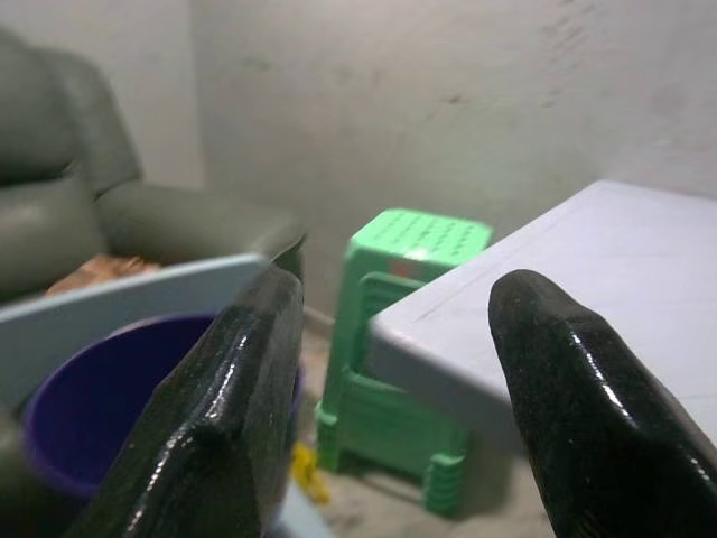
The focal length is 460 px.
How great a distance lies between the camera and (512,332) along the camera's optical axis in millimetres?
88

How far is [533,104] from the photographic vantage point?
0.912 m

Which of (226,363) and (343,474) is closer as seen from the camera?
(226,363)

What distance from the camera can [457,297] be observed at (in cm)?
35.8

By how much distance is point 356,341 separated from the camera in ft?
2.983

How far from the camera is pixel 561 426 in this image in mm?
69

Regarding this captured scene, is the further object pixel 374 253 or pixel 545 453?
pixel 374 253

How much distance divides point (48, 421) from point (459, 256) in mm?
651

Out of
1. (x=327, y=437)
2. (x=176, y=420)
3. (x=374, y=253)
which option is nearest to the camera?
(x=176, y=420)

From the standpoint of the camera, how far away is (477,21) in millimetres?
927

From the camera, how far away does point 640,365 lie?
65mm

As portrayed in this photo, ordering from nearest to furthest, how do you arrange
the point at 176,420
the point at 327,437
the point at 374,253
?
the point at 176,420, the point at 374,253, the point at 327,437

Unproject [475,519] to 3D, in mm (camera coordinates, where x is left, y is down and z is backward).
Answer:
(-253, 545, -947)

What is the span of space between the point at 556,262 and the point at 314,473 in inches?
31.81

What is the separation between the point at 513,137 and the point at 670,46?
0.997ft

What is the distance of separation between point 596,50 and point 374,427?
861 millimetres

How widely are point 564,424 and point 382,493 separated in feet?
3.446

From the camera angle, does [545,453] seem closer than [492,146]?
Yes

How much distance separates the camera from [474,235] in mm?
906

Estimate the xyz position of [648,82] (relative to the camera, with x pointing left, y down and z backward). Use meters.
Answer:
(-0.544, -0.337, -0.829)

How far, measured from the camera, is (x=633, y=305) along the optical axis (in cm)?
37.6

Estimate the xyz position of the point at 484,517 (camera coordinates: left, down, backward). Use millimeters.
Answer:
(-274, 544, -953)

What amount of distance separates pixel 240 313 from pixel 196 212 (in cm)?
97.4
